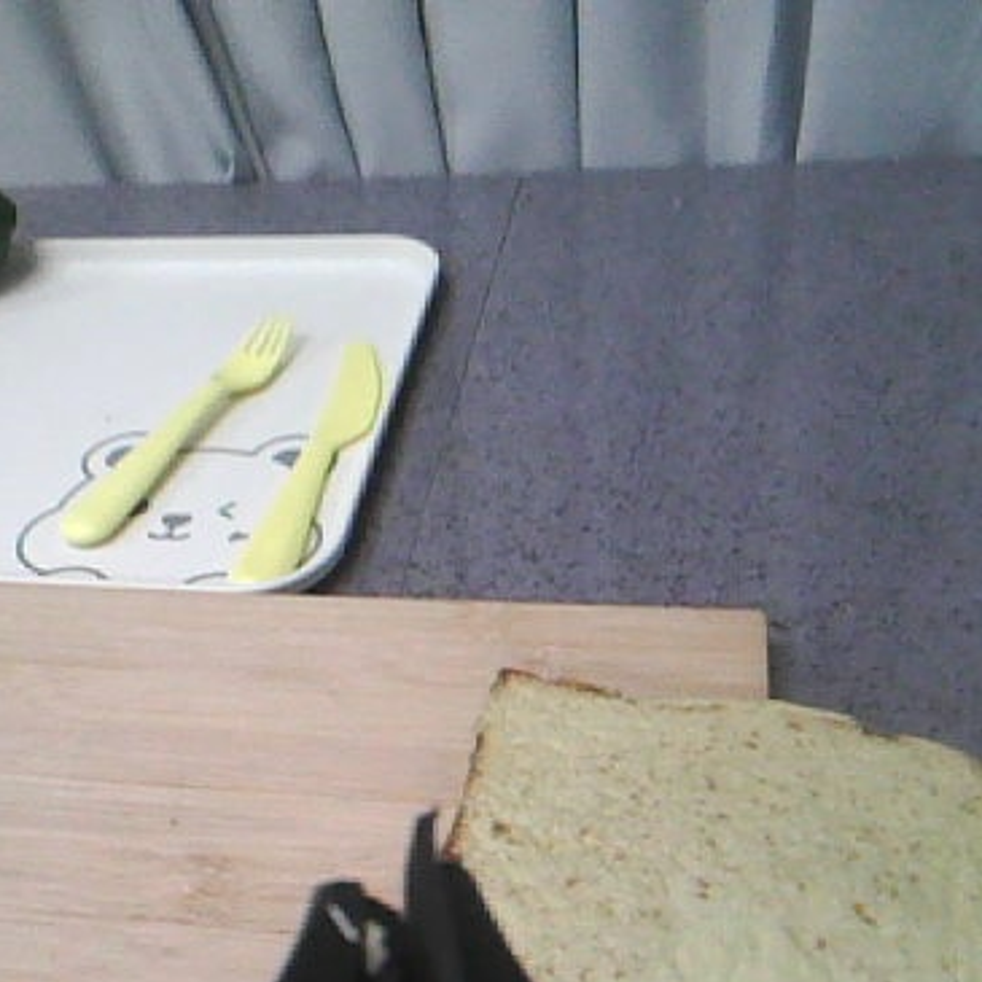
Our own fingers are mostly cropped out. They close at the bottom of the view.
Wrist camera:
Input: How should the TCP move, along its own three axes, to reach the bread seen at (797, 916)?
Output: 9.1 centimeters to the right, 9.8 centimeters down, 15.9 centimeters forward
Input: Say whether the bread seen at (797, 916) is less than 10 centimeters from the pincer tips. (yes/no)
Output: no
